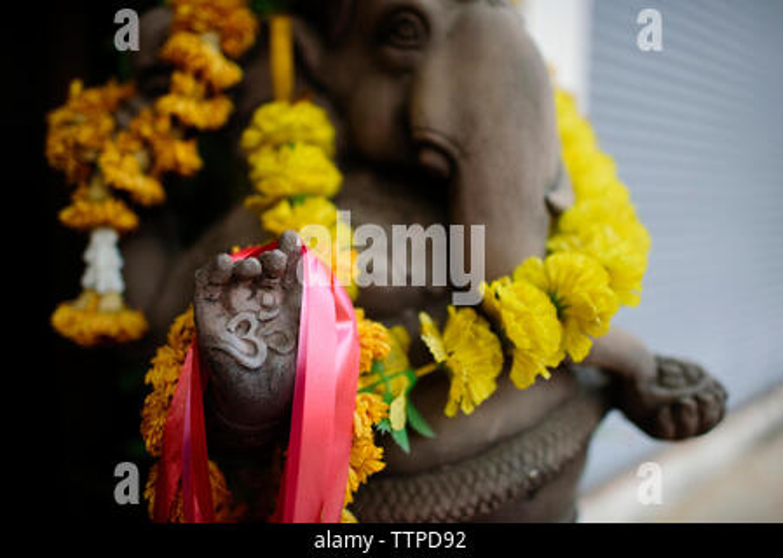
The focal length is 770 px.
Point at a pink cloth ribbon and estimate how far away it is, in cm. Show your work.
Pixel: (307, 414)
Opposite edges: (199, 522), (353, 309)
Span in pixels = sqrt((353 - 199)**2 + (522 - 309)**2) = 263 px
Real span ~ 16.6 cm
Distance = focal length * real span / span in pixels = 770 * 16.6 / 263 = 48.6 cm
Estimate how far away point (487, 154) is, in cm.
58.8
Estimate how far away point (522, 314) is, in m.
0.545
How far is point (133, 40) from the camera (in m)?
0.646
